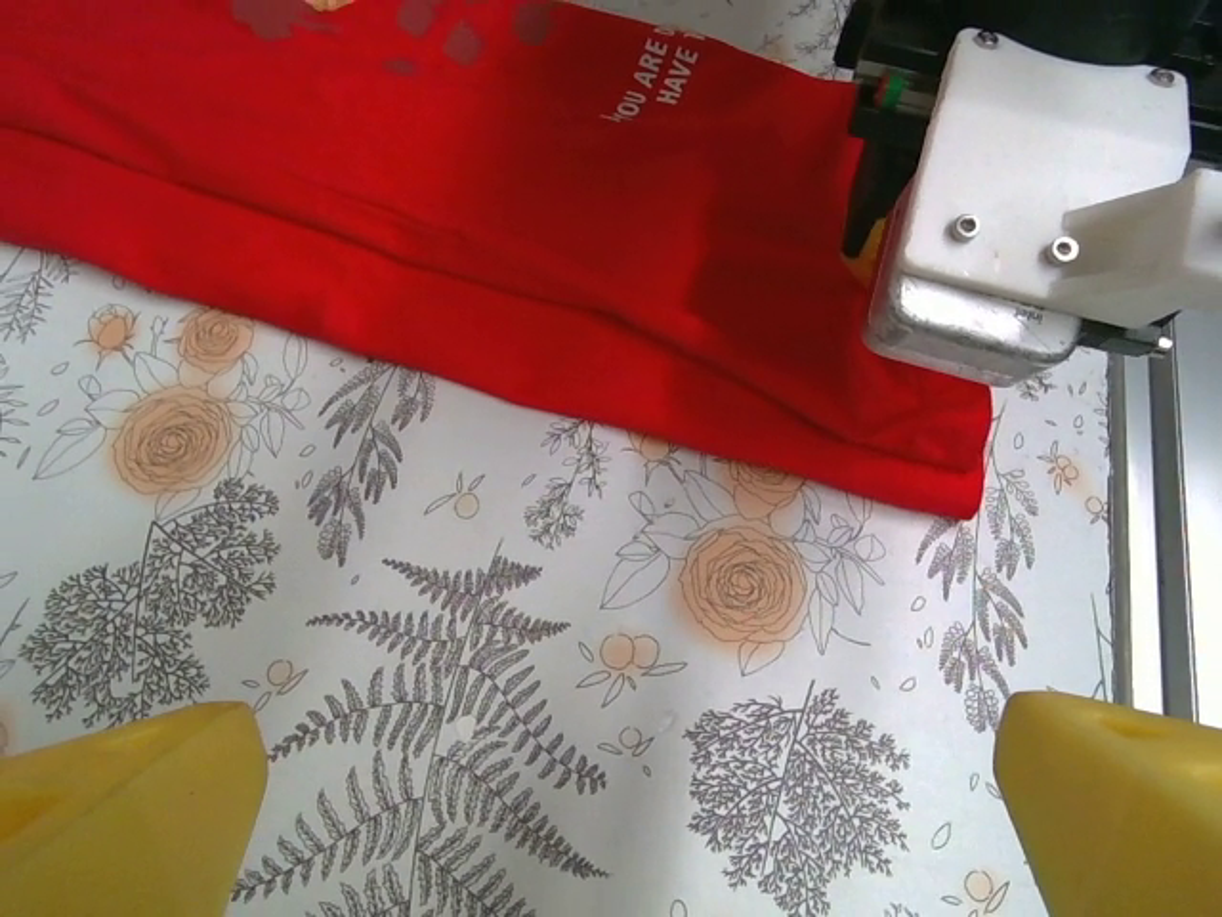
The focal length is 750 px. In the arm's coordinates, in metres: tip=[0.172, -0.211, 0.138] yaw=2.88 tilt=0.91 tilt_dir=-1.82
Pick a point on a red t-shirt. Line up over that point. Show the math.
Red t-shirt: at (478, 211)
Spot straight below the gripper: (635, 783)
Offset right in the picture ≈ -0.055 m
Offset up in the picture ≈ 0.195 m
Picture right, in the arm's axes = (cos(yaw), sin(yaw)) = (cos(2.88), sin(2.88)) = (-0.966, 0.259)
Picture up, in the arm's axes = (-sin(yaw), cos(yaw)) = (-0.259, -0.966)
Move = offset right × picture right + offset up × picture up = -0.055 × (-0.966, 0.259) + 0.195 × (-0.259, -0.966) = (0.003, -0.203) m
Goal = tip + move = (0.172, -0.211) + (0.003, -0.203) = (0.175, -0.414) m
Length of the move = √(0.003² + (-0.203)²) = 0.203 m
Lined up already (within 0.02 m)? 0.203 ≥ 0.02, so no
